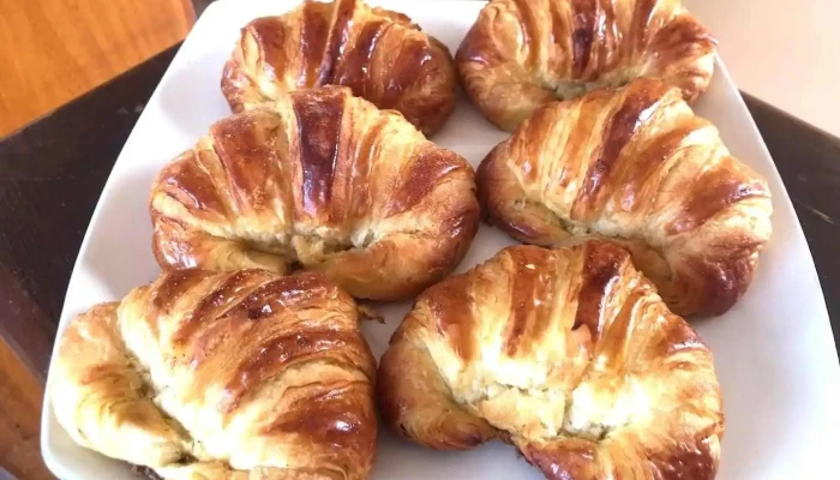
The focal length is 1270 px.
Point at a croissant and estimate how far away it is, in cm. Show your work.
Location: (317, 197)
Opposite edges: (154, 187), (478, 204)
Span in pixels = √((478 − 154)² + (204 − 187)²) = 324 px
Physical span ≈ 12.0 cm
Distance = focal length × physical span ÷ span in pixels = 1270 × 12.0 ÷ 324 = 47.0 cm
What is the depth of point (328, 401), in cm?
41.5
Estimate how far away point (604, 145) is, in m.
0.469
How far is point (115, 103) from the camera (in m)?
0.558
